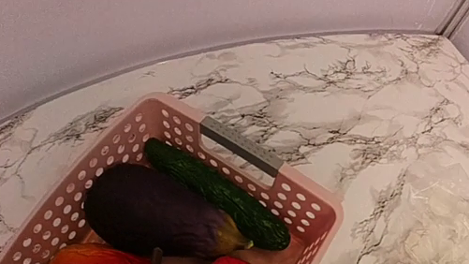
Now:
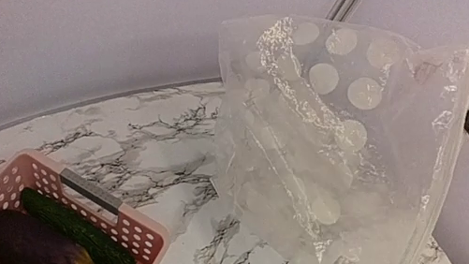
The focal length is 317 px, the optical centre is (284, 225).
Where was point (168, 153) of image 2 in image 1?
[320, 107]
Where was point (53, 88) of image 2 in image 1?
[179, 30]
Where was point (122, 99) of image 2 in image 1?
[260, 45]
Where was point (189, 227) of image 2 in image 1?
[346, 195]
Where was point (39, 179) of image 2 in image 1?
[170, 128]
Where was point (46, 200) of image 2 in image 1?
[178, 154]
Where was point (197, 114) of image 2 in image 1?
[347, 67]
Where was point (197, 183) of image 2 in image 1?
[353, 144]
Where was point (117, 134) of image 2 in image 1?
[258, 82]
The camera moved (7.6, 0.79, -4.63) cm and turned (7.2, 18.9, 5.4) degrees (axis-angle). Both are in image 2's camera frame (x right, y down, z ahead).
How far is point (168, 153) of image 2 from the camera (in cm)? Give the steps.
In image 1: (320, 107)
Lens distortion: too large to triangulate
Depth by eye ≈ 44.9 cm
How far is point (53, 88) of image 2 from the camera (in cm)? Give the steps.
In image 1: (179, 30)
Lens distortion: too large to triangulate
Depth by eye ≈ 37.5 cm
